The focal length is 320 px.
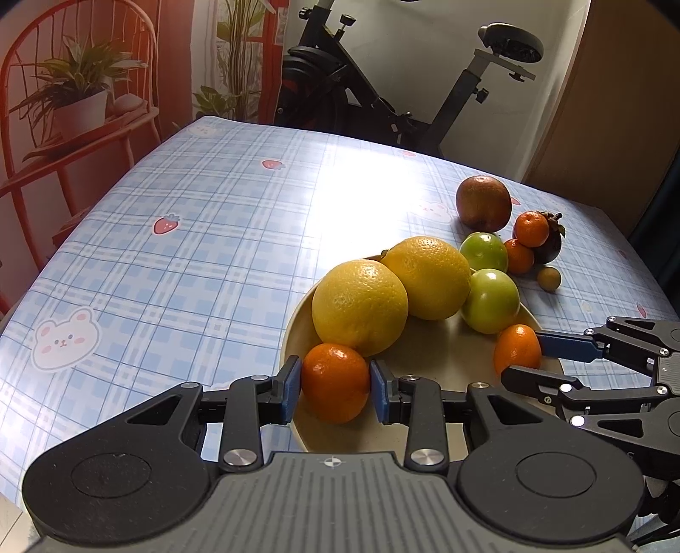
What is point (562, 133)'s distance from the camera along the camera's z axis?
49.1 cm

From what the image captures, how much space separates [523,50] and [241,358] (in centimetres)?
101.2

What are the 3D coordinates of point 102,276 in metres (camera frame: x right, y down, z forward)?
(-0.188, -0.010, 0.210)

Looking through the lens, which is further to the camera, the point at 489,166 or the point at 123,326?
the point at 489,166

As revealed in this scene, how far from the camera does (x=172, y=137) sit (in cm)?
40.4

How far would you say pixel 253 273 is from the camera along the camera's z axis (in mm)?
238

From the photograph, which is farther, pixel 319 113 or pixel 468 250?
pixel 319 113

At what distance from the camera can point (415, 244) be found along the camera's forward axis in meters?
0.200

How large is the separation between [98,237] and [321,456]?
0.966 ft

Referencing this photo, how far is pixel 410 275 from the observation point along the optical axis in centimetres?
19.4

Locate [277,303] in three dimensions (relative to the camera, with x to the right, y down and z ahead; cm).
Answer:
(-3.9, 1.1, 22.3)

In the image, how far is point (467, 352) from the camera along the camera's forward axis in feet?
0.687

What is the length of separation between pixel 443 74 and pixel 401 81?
0.593 ft

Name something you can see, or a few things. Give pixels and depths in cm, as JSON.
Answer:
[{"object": "cream plate", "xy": [429, 353], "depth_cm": 20.5}, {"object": "small mandarin", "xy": [335, 370], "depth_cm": 13.5}]

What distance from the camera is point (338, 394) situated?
13.3 centimetres

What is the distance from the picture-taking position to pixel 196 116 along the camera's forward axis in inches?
29.61

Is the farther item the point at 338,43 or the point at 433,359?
the point at 338,43

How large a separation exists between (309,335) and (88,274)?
0.649 ft
